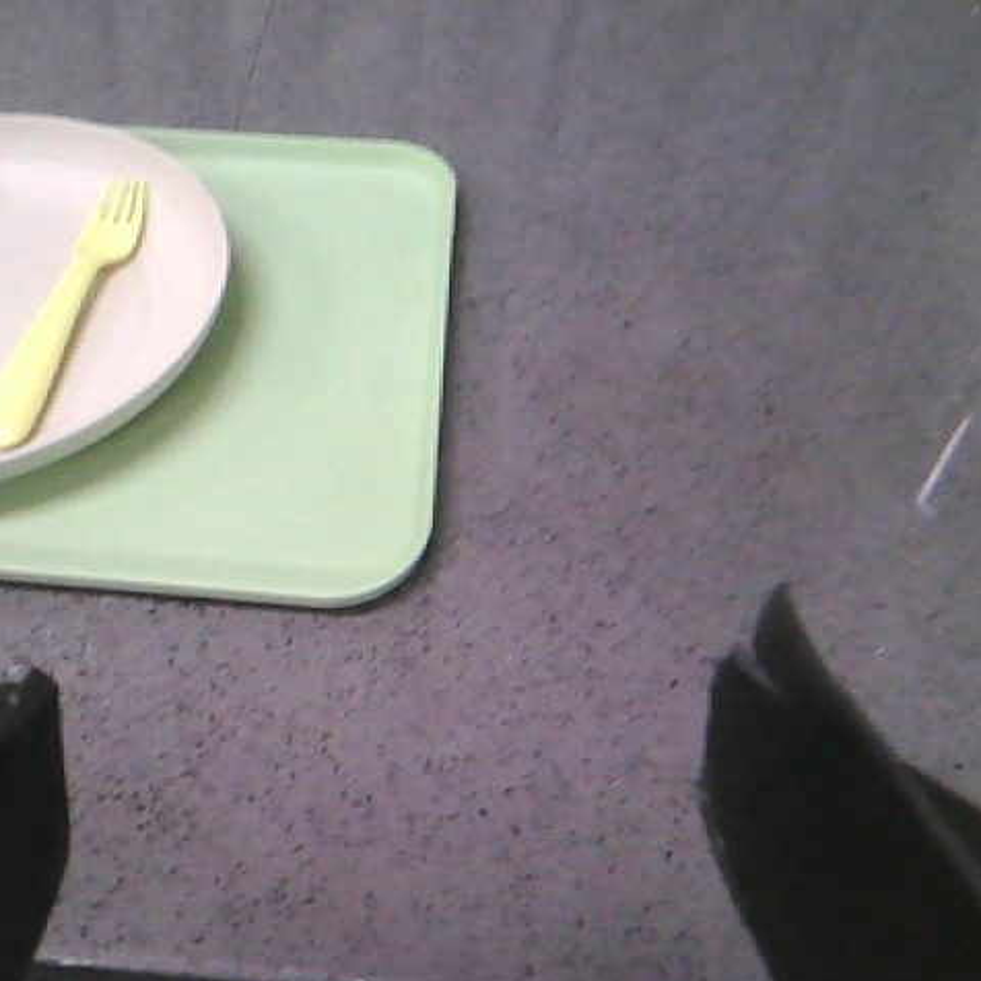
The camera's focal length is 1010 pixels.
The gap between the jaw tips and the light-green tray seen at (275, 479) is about 25.3 centimetres.
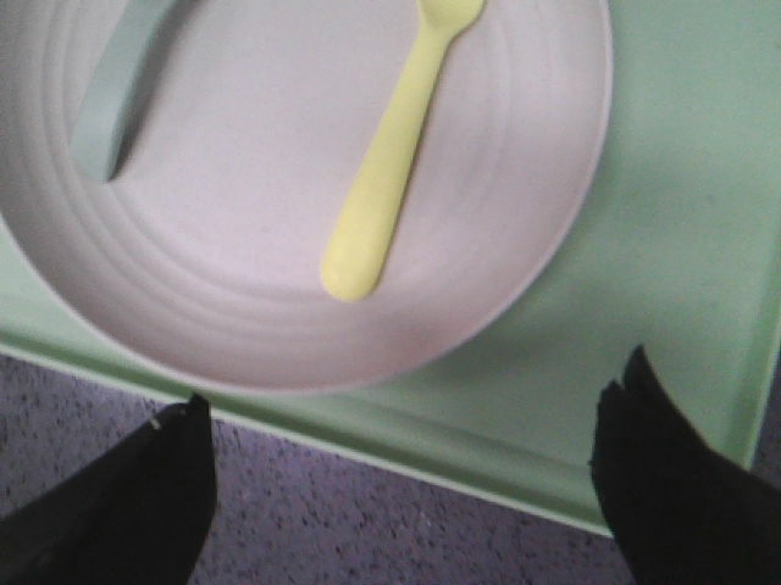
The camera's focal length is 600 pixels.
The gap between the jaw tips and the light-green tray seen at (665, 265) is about 16.1 centimetres.
